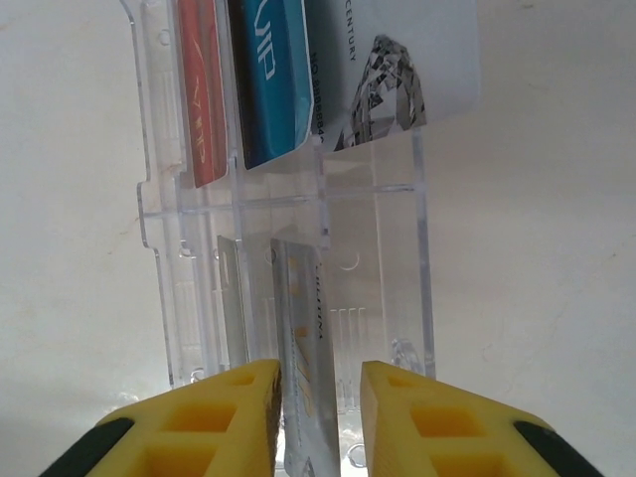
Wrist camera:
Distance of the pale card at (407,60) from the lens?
0.078 m
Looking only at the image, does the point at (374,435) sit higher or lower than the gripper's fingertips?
lower
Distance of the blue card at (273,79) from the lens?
0.102 m
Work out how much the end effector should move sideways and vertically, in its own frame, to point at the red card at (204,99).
left 0.040 m, up 0.055 m
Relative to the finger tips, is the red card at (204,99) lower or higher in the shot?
higher
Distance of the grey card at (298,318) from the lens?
0.108 m
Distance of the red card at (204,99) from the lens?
0.133 m
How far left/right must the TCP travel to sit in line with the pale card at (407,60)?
right 0.017 m
